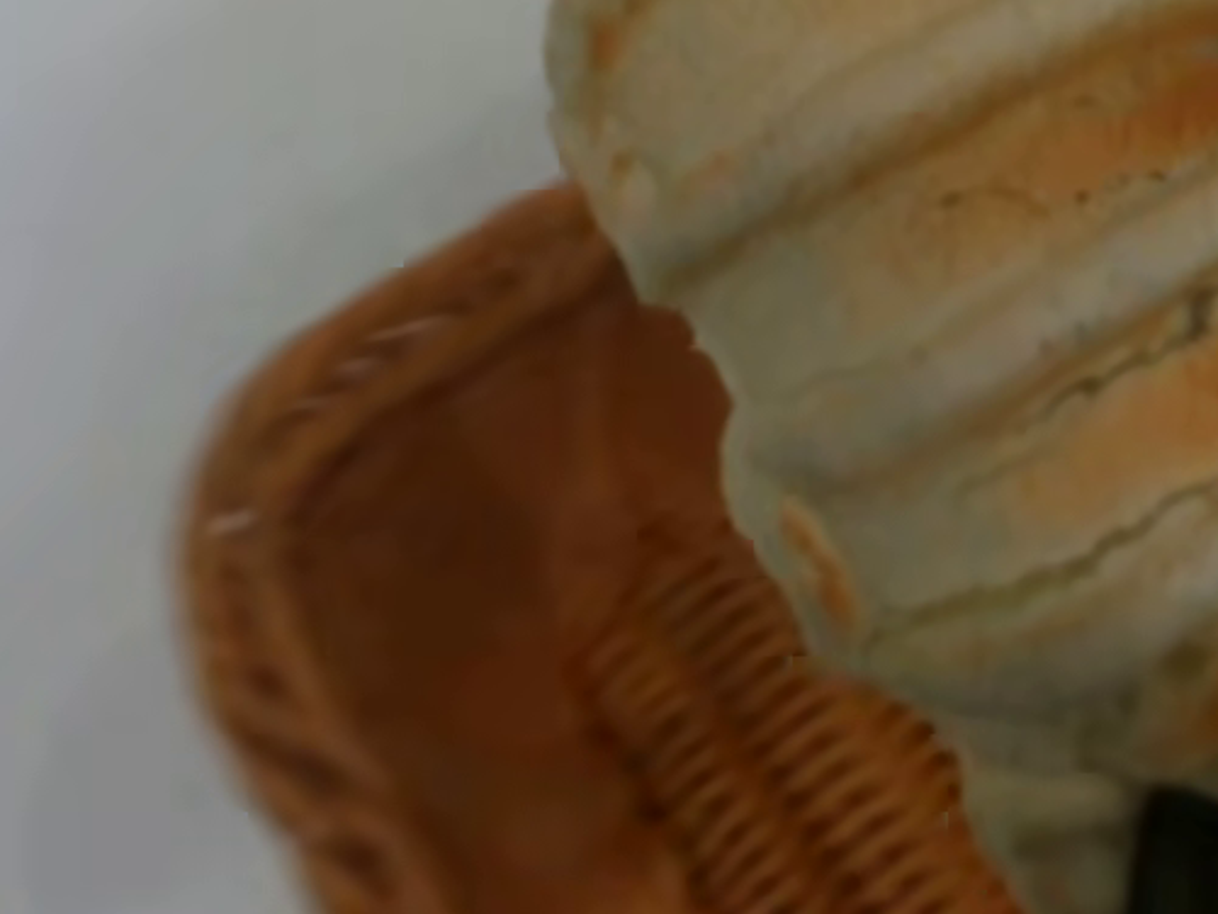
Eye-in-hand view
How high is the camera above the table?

11.0 inches

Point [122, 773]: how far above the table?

0.0 inches

